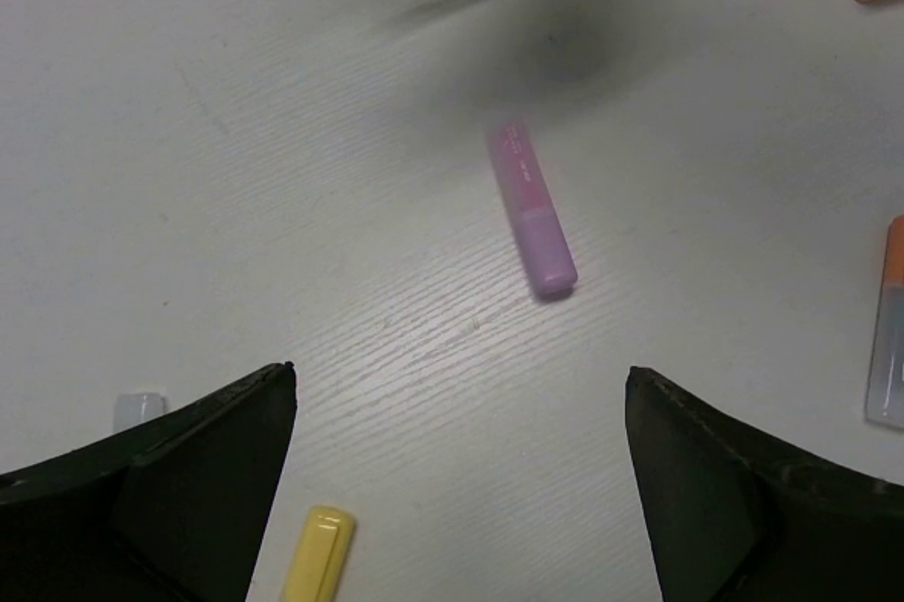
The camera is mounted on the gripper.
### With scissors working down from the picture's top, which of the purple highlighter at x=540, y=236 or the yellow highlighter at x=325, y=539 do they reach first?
The purple highlighter

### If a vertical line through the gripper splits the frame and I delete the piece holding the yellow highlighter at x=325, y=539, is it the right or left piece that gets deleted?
Left

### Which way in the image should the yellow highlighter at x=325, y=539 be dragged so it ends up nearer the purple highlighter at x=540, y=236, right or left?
Right

